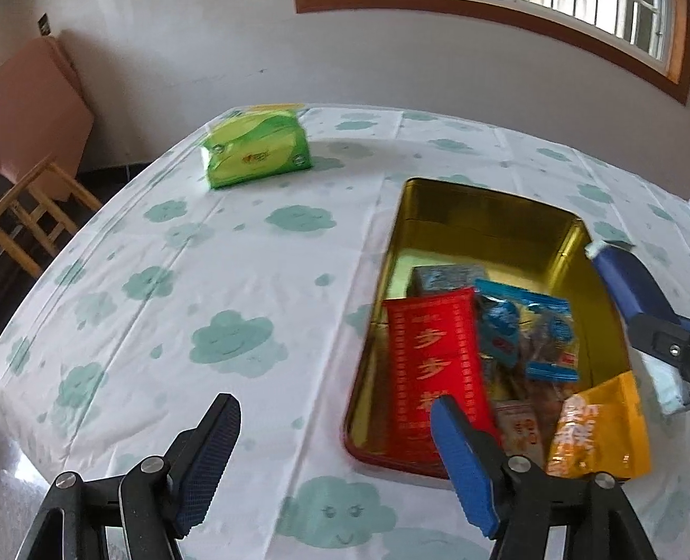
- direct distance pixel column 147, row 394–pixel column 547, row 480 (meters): 0.25
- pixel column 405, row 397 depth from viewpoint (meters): 0.16
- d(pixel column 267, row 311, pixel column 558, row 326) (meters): 0.21
